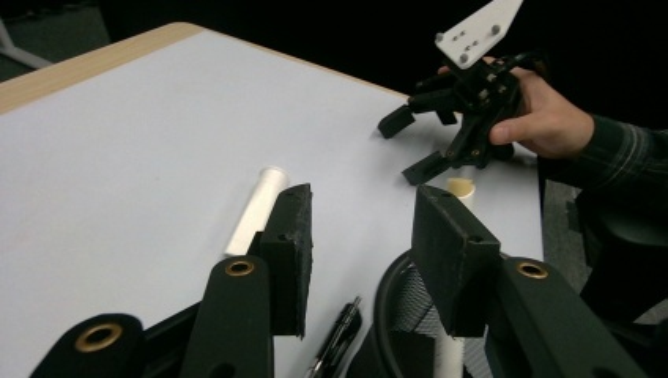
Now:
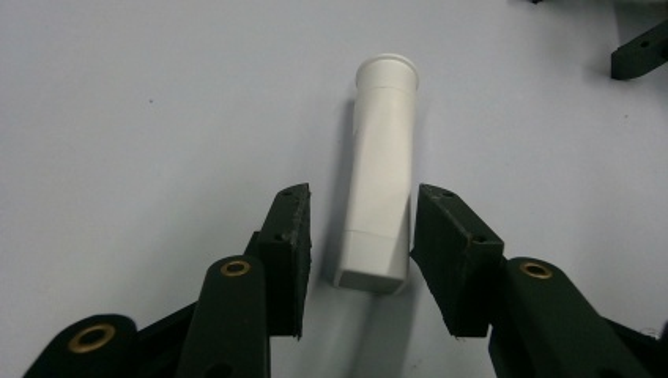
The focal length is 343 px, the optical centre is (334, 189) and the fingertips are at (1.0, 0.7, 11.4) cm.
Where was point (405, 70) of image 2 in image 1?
[279, 174]
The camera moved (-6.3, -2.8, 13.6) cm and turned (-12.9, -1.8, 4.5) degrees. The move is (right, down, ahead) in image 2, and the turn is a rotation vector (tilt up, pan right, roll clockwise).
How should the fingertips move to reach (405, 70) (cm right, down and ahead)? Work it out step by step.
Same point in image 1: (279, 174)
Lens distortion: small
Corrected for the turn = (279, 174) rotated by (12.9, 1.8, -4.5) degrees = (284, 99)
Shift in x = 284 - 405 = -121 px
Pixels from centre = 284 - 334 = -50 px
Depth = (focal length * move right - pixels from centre * move ahead) / shift = (343 * (-6.3) - (-50) * 13.6) / (-121) = (-2160.9 - (-680)) / (-121) = -1480.9 / (-121) = 12.2 cm
Right of the camera = (x - centre x) * depth / focal length = (405 - 334) * 12.2 / 343 = 2.5 cm
Down from the camera = (y - centre y) * depth / focal length = (70 - 189) * 12.2 / 343 = -4.2 cm
Offset = (right, down, depth) - fingertips = (2.5, -4.2, 12.2) - (1.0, 0.7, 11.4) = (1.5, -4.9, 0.8) cm
Between the fingers? no
